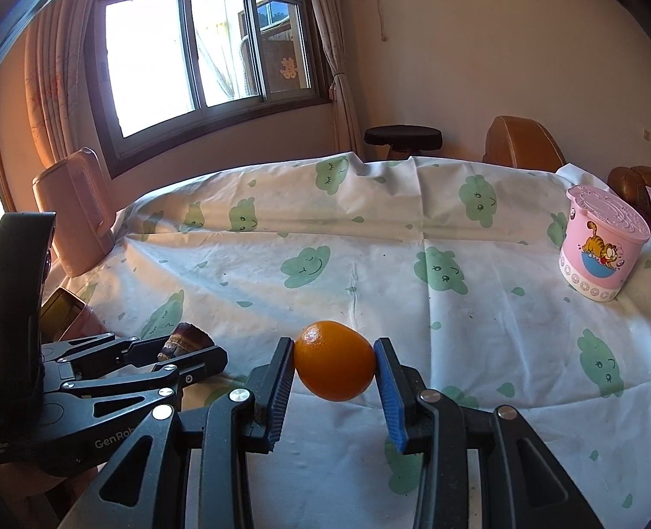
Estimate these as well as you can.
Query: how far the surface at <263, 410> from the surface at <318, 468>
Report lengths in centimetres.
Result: approximately 7.1 cm
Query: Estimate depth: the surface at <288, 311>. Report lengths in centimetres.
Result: approximately 20.4 cm
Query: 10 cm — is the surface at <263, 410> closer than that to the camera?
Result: yes
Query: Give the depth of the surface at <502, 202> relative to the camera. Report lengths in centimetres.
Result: approximately 24.1 cm
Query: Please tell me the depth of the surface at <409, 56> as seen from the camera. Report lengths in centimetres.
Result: approximately 164.5 cm
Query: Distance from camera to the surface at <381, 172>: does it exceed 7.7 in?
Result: yes
